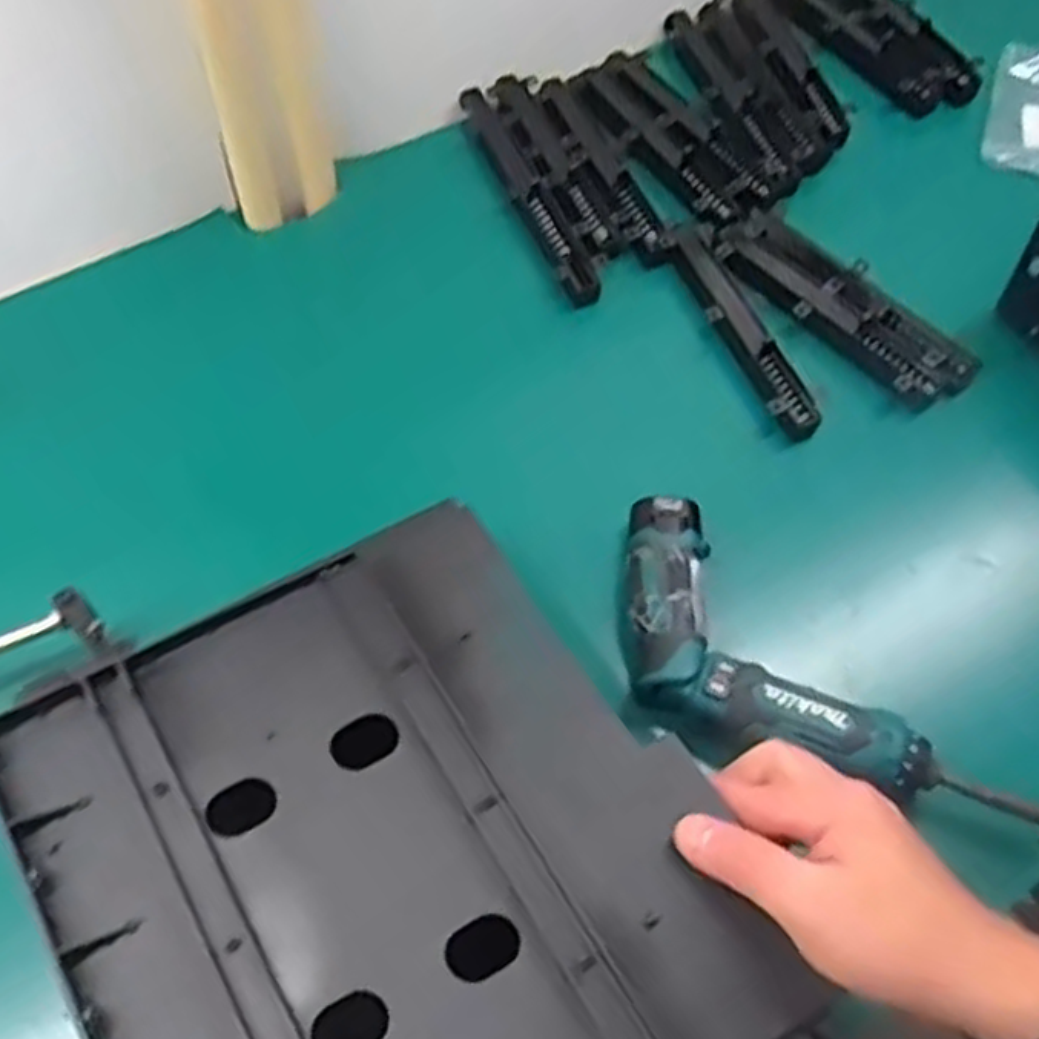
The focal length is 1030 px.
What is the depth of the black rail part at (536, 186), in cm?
74.4
